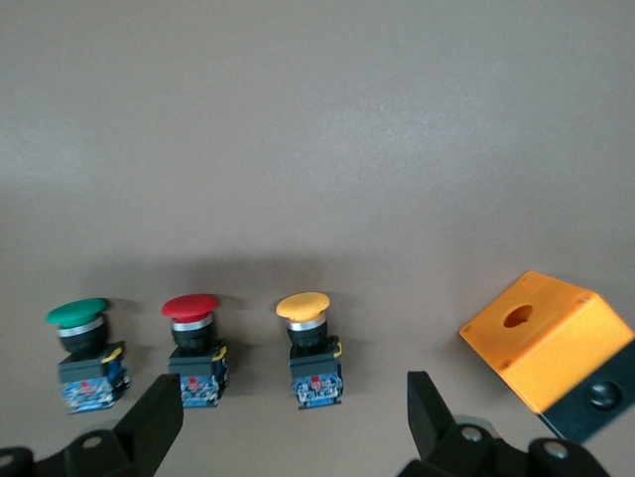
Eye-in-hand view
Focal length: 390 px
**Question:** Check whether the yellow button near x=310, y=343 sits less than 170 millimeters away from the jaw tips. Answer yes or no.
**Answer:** Yes.

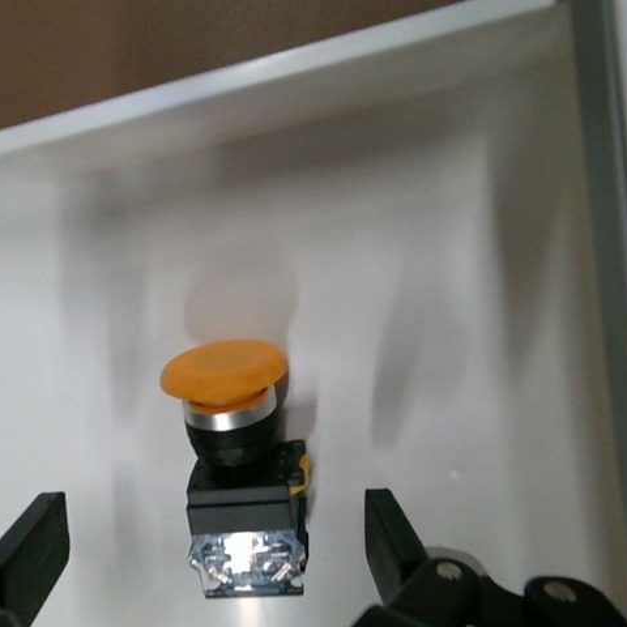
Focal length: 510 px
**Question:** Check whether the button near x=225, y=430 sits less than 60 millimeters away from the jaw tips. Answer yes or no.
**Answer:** Yes.

